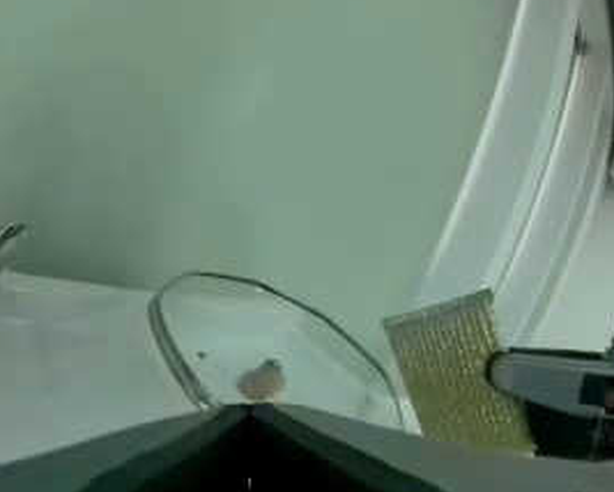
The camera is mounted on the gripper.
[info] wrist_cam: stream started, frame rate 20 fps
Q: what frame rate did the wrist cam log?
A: the wrist cam logged a frame rate of 20 fps.
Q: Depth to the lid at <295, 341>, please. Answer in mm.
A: The camera is 534 millimetres from the lid at <295, 341>.
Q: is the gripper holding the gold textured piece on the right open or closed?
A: closed on the piece
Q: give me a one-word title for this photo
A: bathroom
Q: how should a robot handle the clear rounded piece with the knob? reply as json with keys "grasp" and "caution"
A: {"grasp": "hold it by the knob in the middle", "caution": "move slowly and don't knock the rim, it looks like it could be glass"}
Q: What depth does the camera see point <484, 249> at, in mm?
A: Looks like 1202 millimetres.
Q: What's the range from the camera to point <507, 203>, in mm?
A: Approximately 1172 millimetres.
